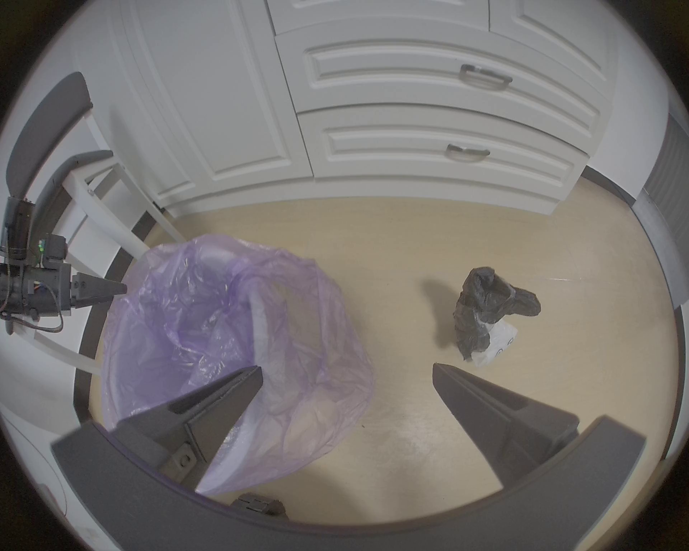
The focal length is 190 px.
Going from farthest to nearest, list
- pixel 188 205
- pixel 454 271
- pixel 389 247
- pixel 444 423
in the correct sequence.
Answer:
1. pixel 188 205
2. pixel 389 247
3. pixel 454 271
4. pixel 444 423

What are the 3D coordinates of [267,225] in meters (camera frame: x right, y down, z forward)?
(-0.236, -0.154, 0.535)

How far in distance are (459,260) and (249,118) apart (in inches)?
23.84

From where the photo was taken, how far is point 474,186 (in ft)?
1.39

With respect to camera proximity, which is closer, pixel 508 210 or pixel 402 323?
pixel 402 323

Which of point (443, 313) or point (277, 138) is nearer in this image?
point (443, 313)

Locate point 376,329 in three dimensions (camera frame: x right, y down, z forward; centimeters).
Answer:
(6.1, 10.0, 33.9)

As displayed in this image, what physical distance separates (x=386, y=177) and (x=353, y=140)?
13.6 centimetres

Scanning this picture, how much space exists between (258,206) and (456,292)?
653 mm

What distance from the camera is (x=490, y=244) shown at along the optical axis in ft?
1.29

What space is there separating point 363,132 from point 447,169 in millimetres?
230

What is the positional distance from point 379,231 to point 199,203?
72.5 cm

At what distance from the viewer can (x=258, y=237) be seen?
1.686ft

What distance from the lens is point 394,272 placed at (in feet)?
1.29

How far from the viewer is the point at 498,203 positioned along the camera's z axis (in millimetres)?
449

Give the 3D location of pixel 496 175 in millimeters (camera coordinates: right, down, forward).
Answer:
(405, -266, 369)

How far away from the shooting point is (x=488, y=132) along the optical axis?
285 mm

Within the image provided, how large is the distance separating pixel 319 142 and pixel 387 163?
6.97 inches

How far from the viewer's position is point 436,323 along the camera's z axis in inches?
12.85

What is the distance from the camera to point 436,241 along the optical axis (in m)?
0.42

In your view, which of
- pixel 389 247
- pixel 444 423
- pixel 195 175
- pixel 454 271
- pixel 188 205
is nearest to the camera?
pixel 444 423

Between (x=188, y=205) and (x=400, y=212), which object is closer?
(x=400, y=212)

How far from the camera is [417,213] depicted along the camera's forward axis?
47.4 cm
